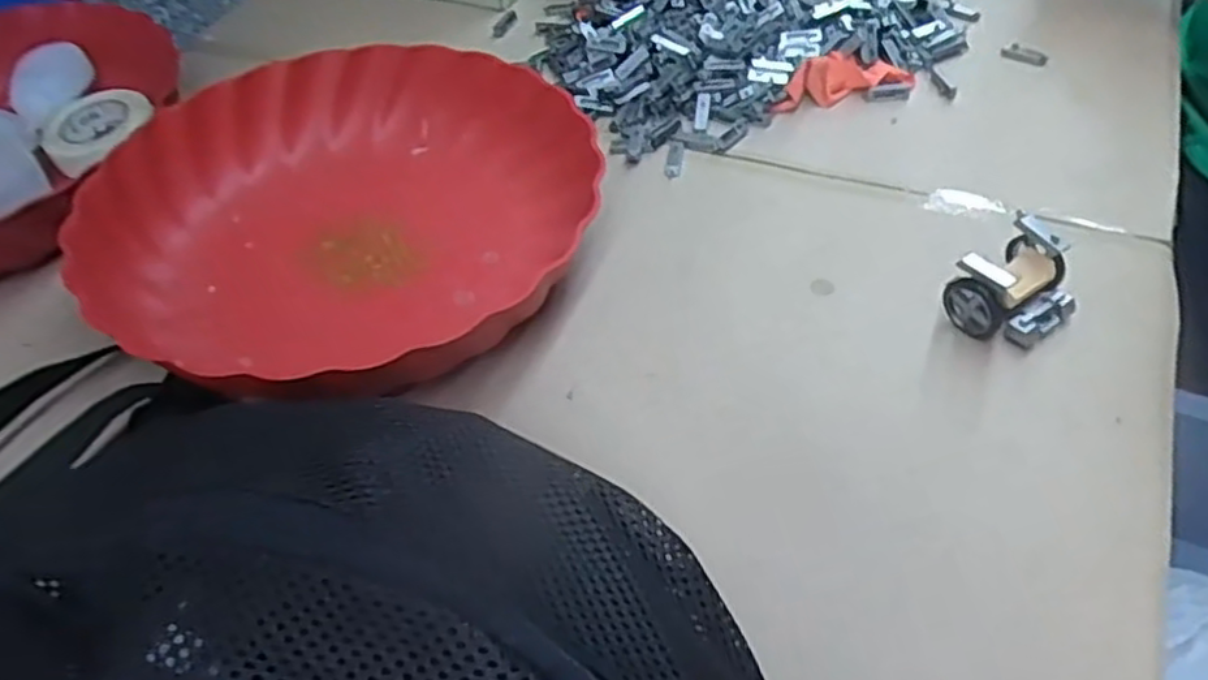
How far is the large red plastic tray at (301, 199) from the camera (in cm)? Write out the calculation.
Edges: (61, 240), (599, 202)
True size: about 27.5 cm
Size in the image = sqrt((599 - 61)^2 + (240 - 202)^2) = 539 px
Focal length: about 870 px
Distance = focal length * true size / size in the image = 870 * 27.5 / 539 = 44.4 cm
